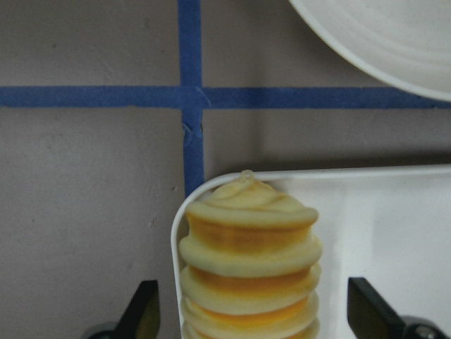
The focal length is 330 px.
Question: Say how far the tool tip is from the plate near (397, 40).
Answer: 5.1 inches.

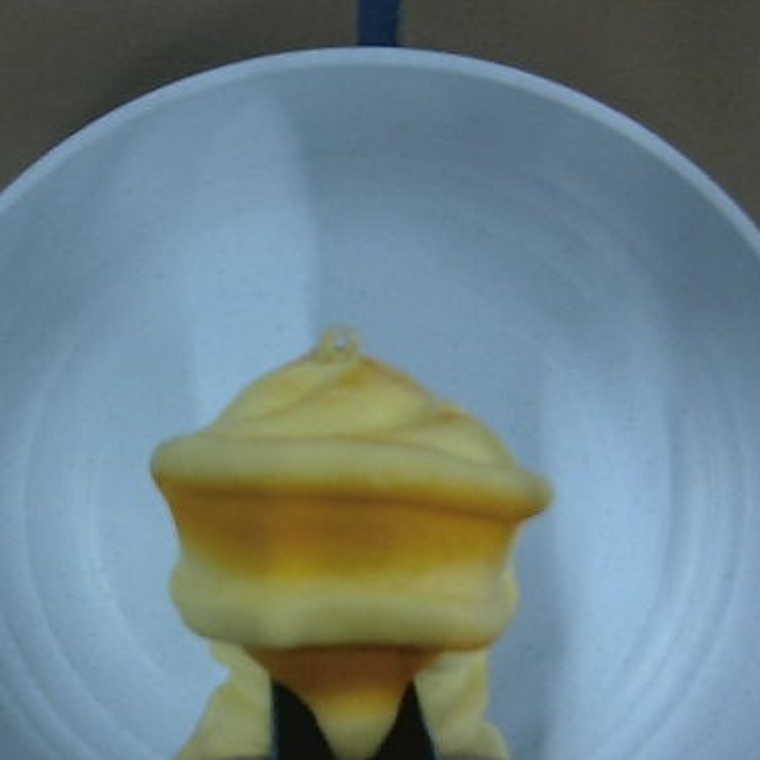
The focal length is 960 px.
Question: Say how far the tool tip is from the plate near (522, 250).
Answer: 4.1 inches.

